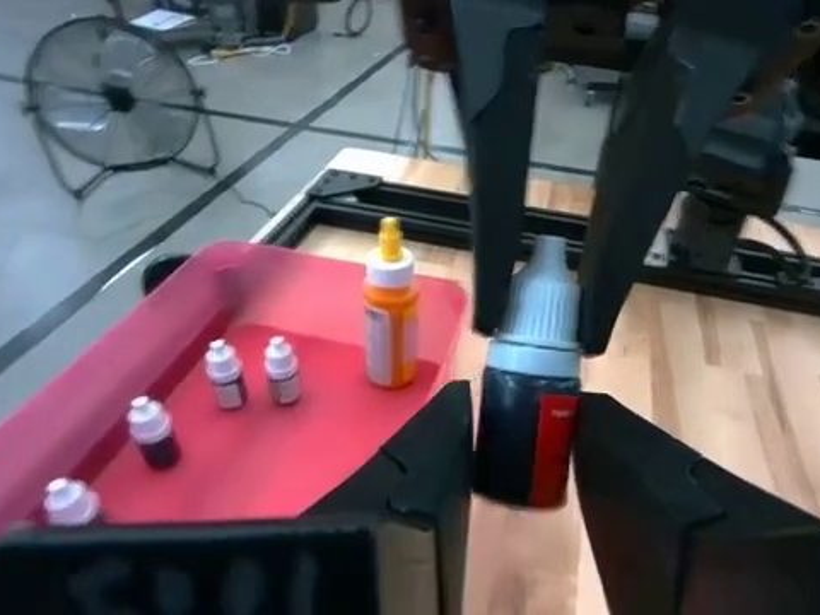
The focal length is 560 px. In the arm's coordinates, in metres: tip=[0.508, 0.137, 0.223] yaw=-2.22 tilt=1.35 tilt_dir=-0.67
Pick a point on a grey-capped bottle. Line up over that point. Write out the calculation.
Grey-capped bottle: pixel (528, 380)
Spot straight below the gripper: (529, 408)
Offset right in the picture ≈ -0.002 m
Offset up in the picture ≈ -0.007 m, ignoring height (the point only appears above the landing spot because of the viewpoint)
Picture right, in the arm's axes = (cos(yaw), sin(yaw)) = (cos(-2.22), sin(-2.22)) = (-0.605, -0.797)
Picture up, in the arm's axes = (-sin(yaw), cos(yaw)) = (0.797, -0.605)
Move = offset right × picture right + offset up × picture up = -0.002 × (-0.605, -0.797) + (-0.007) × (0.797, -0.605) = (-0.004, 0.006) m
New position = tip + move = (0.508, 0.137) + (-0.004, 0.006) = (0.504, 0.143) m
Length of the move = √((-0.004)² + 0.006²) = 0.007 m
Lined up to begin with (within 0.02 m)? 0.007 < 0.02, so yes
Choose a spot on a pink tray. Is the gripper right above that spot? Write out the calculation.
Pink tray: pixel (296, 434)
Spot straight below the gripper: (529, 408)
Offset right in the picture ≈ -0.112 m
Offset up in the picture ≈ 0.165 m, ignoring height (the point only appears below the landing spot because of the viewpoint)
Picture right, in the arm's axes = (cos(yaw), sin(yaw)) = (cos(-2.22), sin(-2.22)) = (-0.605, -0.797)
Picture up, in the arm's axes = (-sin(yaw), cos(yaw)) = (0.797, -0.605)
Move = offset right × picture right + offset up × picture up = -0.112 × (-0.605, -0.797) + 0.165 × (0.797, -0.605) = (0.199, -0.011) m
New position = tip + move = (0.508, 0.137) + (0.199, -0.011) = (0.707, 0.126) m
Length of the move = √(0.199² + (-0.011)²) = 0.199 m
Lined up (within 0.02 m)? 0.199 ≥ 0.02, so no
